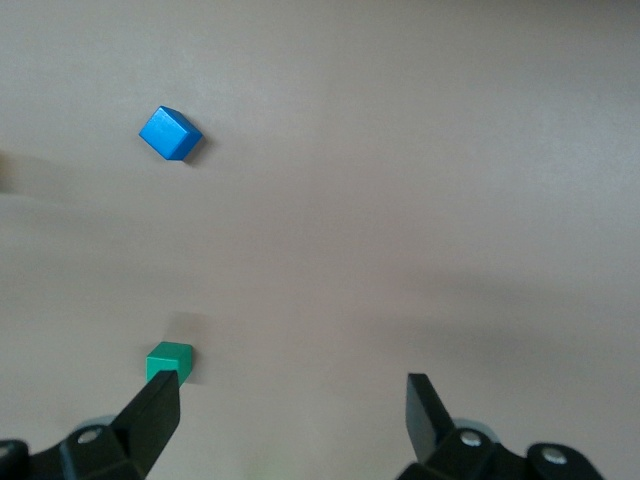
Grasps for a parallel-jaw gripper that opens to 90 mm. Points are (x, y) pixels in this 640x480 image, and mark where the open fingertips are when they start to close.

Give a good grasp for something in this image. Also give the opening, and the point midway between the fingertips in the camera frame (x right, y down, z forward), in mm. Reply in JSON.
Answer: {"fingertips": [[156, 158], [190, 109]], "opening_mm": 83, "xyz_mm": [-201, -145, 521]}

